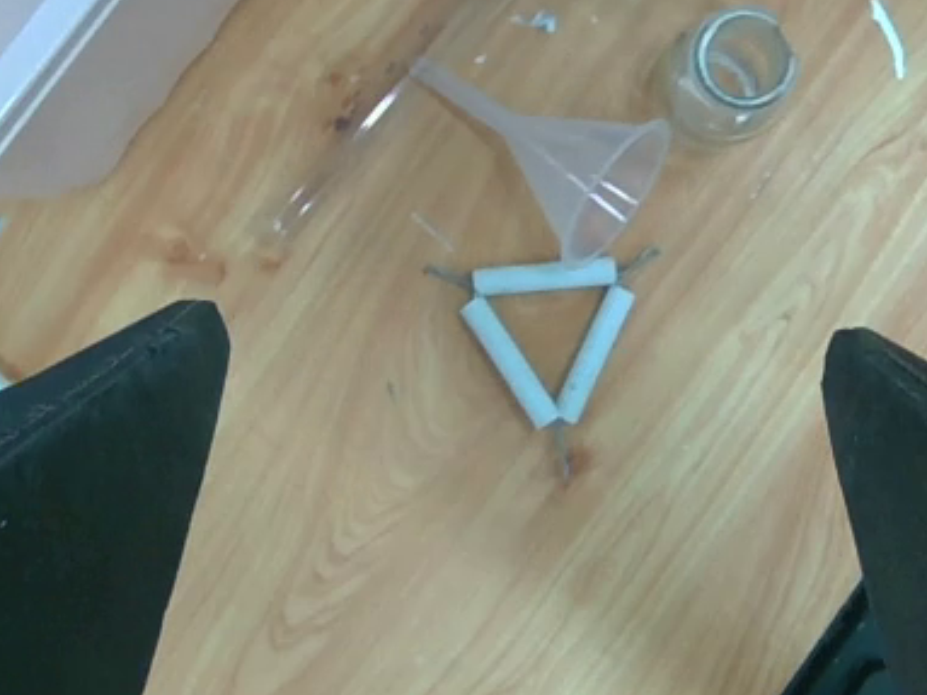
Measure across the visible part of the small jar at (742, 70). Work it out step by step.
Actual size ≈ 4.4 cm
Edges: (669, 107), (790, 46)
Apparent size = √((790 - 669)² + (107 - 46)²) = 136 px
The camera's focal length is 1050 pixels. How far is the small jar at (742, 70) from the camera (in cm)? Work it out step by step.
Distance = focal length × actual size / apparent size = 1050 × 4.4 / 136 = 34.0 cm
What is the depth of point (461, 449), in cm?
40.6
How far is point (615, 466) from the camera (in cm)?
40.3
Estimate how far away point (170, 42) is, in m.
0.369
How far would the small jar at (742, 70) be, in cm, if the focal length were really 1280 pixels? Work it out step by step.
Distance = focal length × actual size / apparent size = 1280 × 4.4 / 136 = 41.4 cm
